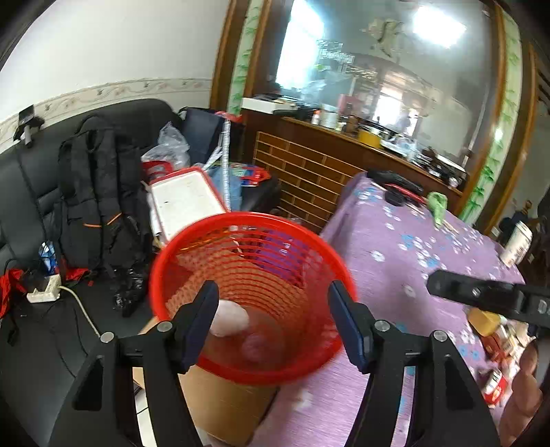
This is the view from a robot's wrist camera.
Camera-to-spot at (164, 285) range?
Approx. 0.173 meters
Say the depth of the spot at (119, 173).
Approx. 0.491 meters
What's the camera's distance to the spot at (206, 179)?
Approx. 0.733 meters
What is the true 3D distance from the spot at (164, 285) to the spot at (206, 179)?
Approx. 0.625 meters
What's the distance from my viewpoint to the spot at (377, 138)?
Approx. 0.764 meters
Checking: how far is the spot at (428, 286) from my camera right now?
Approx. 0.108 meters
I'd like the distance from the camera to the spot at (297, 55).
Approx. 0.906 meters
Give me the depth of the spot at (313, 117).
Approx. 0.879 meters
